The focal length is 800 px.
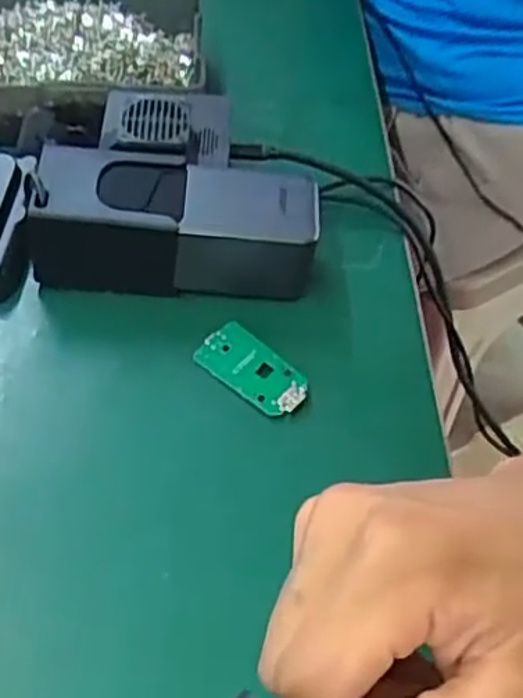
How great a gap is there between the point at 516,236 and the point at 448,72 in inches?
7.04

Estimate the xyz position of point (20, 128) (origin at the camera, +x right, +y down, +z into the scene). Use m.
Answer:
(-0.159, -0.144, 0.529)

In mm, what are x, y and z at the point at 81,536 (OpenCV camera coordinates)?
(-86, 90, 372)

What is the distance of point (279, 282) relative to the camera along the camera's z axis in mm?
468

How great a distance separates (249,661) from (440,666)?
163 mm

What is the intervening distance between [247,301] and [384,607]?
297 mm

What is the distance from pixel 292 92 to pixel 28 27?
0.194 metres

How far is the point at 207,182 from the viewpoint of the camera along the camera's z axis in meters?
0.458

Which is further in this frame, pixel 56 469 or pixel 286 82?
pixel 286 82

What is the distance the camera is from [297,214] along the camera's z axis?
450 millimetres

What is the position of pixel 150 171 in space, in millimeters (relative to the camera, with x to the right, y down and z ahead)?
(-64, -99, 462)

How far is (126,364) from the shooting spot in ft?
1.447

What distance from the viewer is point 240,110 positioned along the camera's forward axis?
0.588 m

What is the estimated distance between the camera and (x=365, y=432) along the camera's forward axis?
1.409ft

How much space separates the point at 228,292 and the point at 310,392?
80 mm

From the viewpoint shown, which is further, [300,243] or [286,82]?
[286,82]

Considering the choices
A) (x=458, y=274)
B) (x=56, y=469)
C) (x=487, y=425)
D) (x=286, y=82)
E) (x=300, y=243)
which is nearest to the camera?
(x=56, y=469)

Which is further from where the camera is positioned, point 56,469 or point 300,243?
point 300,243

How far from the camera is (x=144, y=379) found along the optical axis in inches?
17.14

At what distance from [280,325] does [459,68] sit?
0.365 m

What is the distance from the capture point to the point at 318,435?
423 millimetres

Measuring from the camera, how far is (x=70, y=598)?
351mm

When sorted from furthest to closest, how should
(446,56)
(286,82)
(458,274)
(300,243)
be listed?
(458,274), (446,56), (286,82), (300,243)
